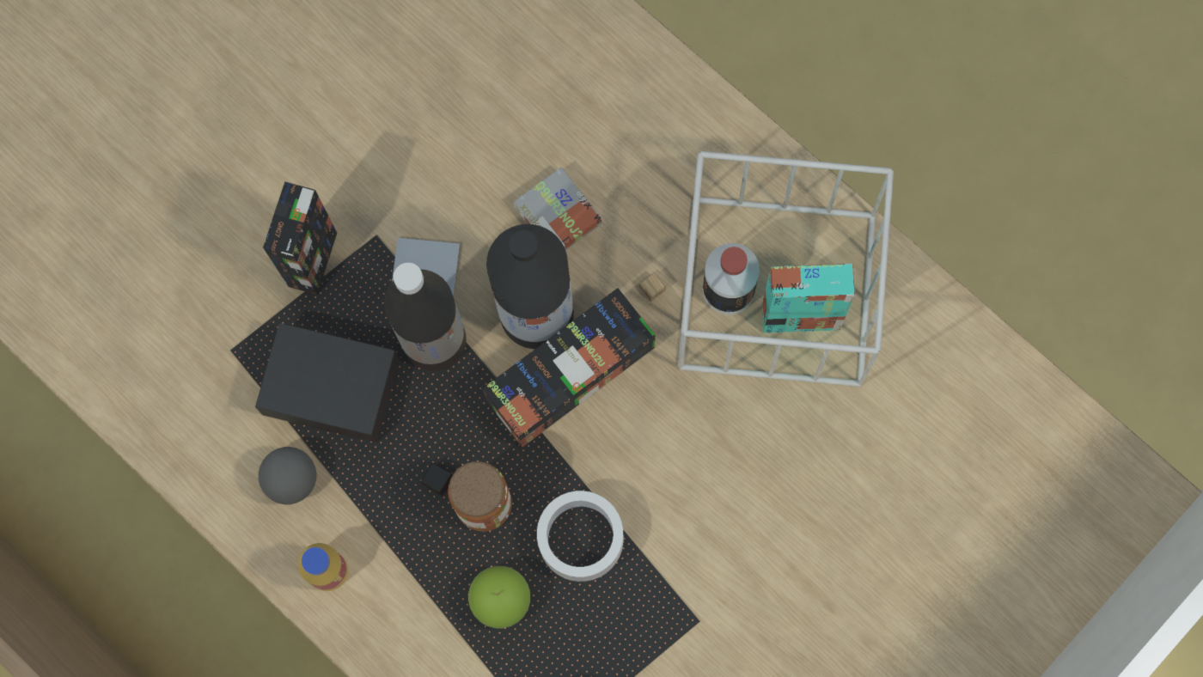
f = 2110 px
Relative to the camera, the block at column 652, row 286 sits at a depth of 8.2 ft.
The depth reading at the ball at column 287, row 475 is 7.9 ft.
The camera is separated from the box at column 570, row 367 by 7.9 ft.
